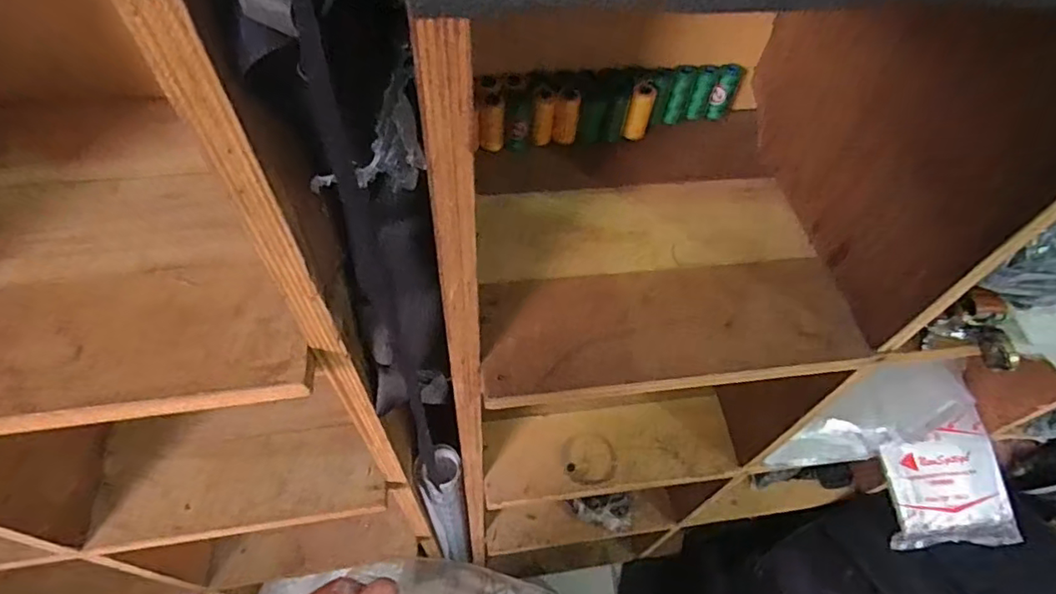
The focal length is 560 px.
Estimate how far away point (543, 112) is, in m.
0.542
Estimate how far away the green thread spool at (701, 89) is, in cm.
58.8
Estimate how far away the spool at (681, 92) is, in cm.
58.1
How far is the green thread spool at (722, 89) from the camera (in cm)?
59.1
